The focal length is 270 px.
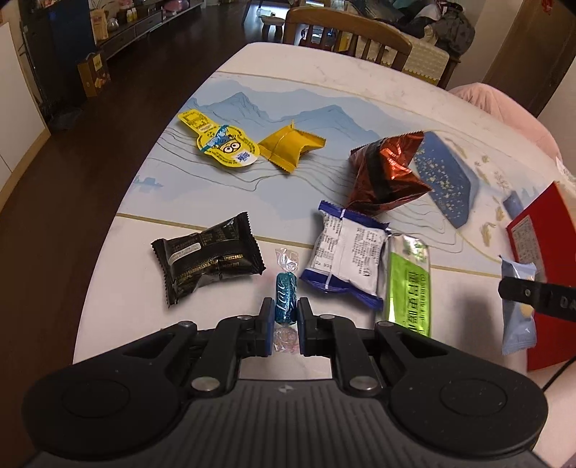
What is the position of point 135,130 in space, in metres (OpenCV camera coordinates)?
(-0.867, -0.640, 1.305)

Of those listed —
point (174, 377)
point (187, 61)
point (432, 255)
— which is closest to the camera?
point (174, 377)

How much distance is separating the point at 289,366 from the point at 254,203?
0.143m

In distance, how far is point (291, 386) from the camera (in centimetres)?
6.0

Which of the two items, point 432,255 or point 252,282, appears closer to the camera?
point 252,282

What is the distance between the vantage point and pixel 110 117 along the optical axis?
4.388ft

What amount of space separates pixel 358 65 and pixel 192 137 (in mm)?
387

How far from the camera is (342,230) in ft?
0.712

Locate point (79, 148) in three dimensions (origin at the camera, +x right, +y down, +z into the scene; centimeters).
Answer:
(-122.0, -54.5, 118.5)

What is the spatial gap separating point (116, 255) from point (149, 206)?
0.055 metres

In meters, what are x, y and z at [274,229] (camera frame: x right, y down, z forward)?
(-0.009, -0.009, 0.232)

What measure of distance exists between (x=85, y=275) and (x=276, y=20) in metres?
3.007

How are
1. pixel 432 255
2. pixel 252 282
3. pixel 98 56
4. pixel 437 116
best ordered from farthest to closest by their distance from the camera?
pixel 98 56 > pixel 437 116 > pixel 432 255 > pixel 252 282

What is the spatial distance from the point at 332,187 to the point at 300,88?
20.1cm

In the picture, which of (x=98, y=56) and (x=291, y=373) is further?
(x=98, y=56)

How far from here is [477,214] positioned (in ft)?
0.944

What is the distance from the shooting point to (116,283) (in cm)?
18.6

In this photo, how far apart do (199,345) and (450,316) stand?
8.95 inches

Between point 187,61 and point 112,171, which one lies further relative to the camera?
point 187,61

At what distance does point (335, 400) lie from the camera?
54 millimetres

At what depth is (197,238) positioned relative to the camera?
18.9cm

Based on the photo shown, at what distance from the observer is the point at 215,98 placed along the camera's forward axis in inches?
12.69

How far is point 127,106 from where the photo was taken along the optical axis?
1.406 m
